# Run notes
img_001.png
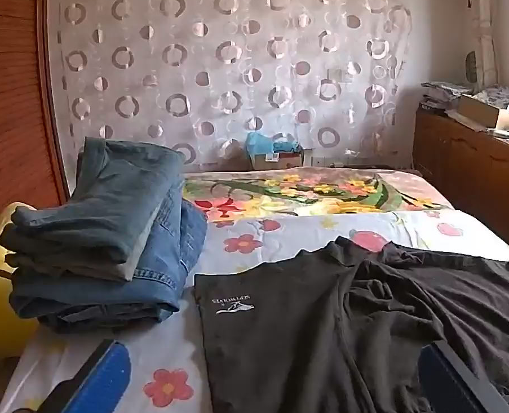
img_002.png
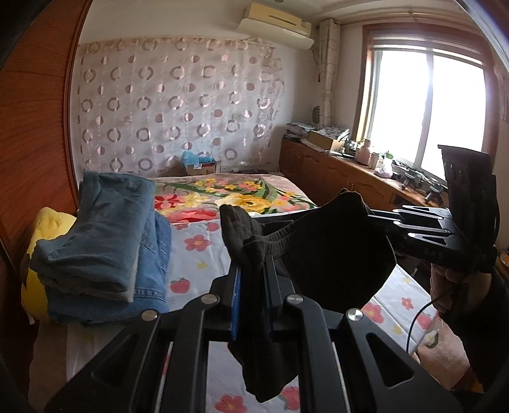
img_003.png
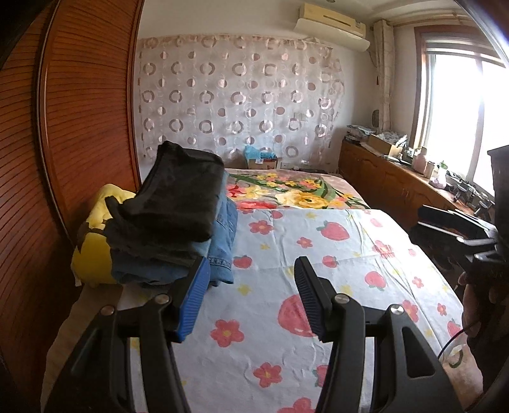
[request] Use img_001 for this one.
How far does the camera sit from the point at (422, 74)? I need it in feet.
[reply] 6.7 ft
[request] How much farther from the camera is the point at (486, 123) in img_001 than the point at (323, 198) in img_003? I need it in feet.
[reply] 1.2 ft
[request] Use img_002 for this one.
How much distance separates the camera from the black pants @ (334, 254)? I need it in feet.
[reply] 0.6 ft
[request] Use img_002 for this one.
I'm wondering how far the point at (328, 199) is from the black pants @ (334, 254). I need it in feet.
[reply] 5.5 ft
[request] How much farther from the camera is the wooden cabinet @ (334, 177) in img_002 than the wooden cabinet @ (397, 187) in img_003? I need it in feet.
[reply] 1.1 ft
